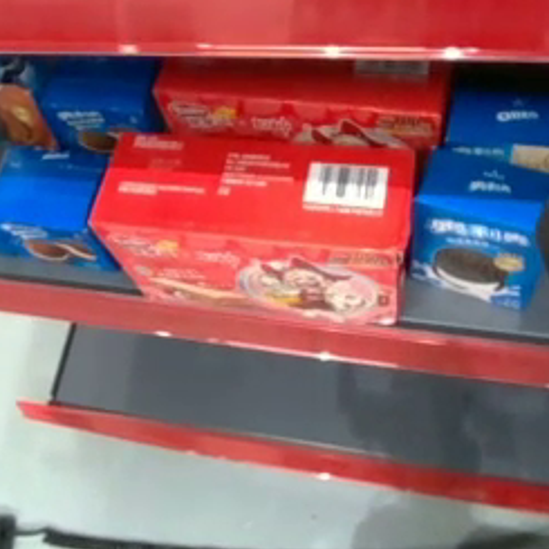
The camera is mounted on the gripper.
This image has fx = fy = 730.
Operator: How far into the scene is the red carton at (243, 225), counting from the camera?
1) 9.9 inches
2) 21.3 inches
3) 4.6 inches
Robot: 2) 21.3 inches
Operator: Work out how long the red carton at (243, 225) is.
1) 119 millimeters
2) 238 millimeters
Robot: 2) 238 millimeters
